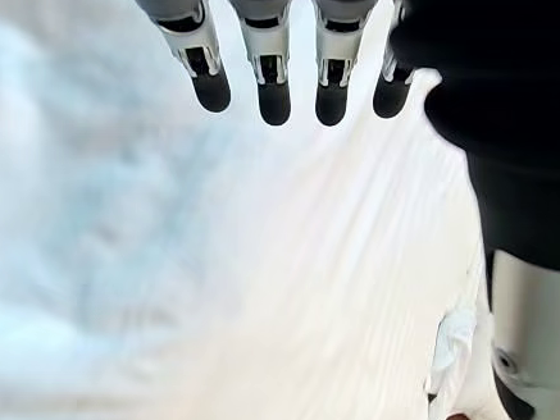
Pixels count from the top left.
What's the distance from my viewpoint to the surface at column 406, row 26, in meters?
0.064 m
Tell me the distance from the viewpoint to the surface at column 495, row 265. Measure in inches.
3.2 in
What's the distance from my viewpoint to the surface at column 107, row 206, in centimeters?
23.2 cm
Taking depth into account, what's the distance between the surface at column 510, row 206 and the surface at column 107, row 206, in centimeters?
21.1 cm
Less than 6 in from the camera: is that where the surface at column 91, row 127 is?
no
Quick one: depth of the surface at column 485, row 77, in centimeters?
5.8 cm
